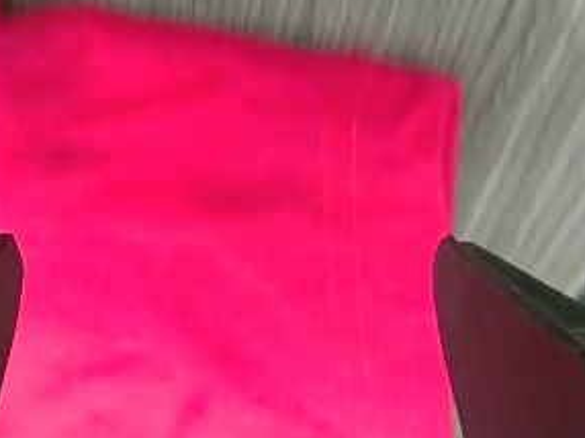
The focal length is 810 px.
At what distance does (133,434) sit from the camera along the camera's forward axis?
255mm

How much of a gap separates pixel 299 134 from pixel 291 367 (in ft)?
0.257

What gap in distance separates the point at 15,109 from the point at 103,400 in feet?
0.356

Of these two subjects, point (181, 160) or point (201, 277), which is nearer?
point (181, 160)

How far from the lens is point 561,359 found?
3.72 inches

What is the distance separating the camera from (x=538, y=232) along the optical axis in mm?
173

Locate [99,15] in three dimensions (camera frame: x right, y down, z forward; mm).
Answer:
(-38, -40, 152)

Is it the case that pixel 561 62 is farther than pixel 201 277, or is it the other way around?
pixel 201 277

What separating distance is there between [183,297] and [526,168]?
9.1 cm

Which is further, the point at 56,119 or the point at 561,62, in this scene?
the point at 56,119

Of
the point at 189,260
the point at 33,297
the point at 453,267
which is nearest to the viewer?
the point at 453,267

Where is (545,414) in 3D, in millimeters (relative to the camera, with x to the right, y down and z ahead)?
(30, 23, 99)

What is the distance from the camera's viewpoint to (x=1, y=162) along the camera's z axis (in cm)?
18.2

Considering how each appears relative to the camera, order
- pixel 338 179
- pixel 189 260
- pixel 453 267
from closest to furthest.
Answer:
1. pixel 453 267
2. pixel 338 179
3. pixel 189 260

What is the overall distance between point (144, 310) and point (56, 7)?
8.8 cm

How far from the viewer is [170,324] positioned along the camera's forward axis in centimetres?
21.3

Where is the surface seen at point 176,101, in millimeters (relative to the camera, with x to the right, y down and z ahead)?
(-24, -24, 162)

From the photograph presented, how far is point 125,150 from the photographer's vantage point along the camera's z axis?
173mm

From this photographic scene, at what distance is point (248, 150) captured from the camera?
167mm

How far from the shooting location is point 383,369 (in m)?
0.211

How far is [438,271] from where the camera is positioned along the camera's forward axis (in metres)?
0.148

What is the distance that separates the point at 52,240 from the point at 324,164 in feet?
0.247

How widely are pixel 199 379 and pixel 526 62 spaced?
13.0 centimetres
